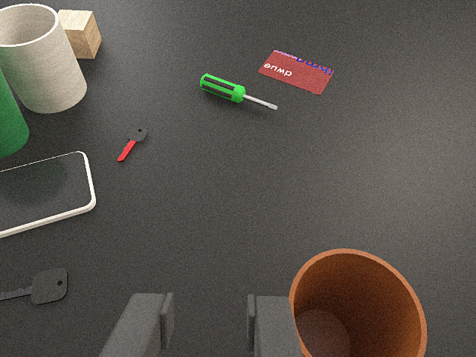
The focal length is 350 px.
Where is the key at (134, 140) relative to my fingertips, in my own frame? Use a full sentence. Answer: In gripper coordinates, the offset from the fingertips to the key at (134, 140) is 10.1 centimetres left, 4.0 centimetres up and 24.7 centimetres forward.
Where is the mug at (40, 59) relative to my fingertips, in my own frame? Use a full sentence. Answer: In gripper coordinates, the offset from the fingertips to the mug at (40, 59) is 18.5 centimetres left, 12.1 centimetres up and 23.5 centimetres forward.
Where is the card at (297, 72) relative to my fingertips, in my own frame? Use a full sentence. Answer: In gripper coordinates, the offset from the fingertips to the card at (297, 72) is 8.5 centimetres right, 11.6 centimetres up and 34.2 centimetres forward.
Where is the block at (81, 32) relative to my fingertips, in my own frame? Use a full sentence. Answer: In gripper coordinates, the offset from the fingertips to the block at (81, 32) is 18.0 centimetres left, 16.1 centimetres up and 32.2 centimetres forward.
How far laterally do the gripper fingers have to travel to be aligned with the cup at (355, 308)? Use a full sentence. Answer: The off-center distance of the cup at (355, 308) from the gripper centerline is 9.5 centimetres right.
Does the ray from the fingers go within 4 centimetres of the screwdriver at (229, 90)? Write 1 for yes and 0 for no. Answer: 0
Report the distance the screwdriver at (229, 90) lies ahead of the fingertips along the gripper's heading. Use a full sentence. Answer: Along the gripper's pointing direction, the screwdriver at (229, 90) lies ahead of the fingertips by 28.7 centimetres.
